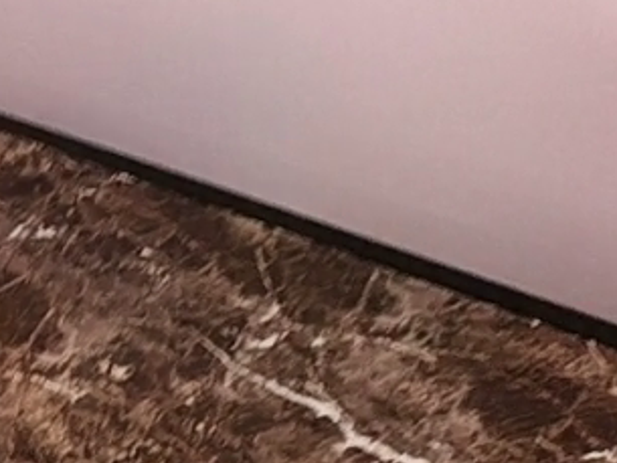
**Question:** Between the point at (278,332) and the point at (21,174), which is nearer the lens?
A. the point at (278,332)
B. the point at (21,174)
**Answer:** A. the point at (278,332)

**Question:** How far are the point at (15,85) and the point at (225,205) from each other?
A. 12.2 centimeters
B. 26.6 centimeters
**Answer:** B. 26.6 centimeters

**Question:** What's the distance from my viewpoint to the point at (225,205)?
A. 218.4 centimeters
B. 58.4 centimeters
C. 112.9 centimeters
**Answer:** B. 58.4 centimeters

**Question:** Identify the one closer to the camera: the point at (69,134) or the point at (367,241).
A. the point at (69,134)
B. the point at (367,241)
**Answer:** B. the point at (367,241)

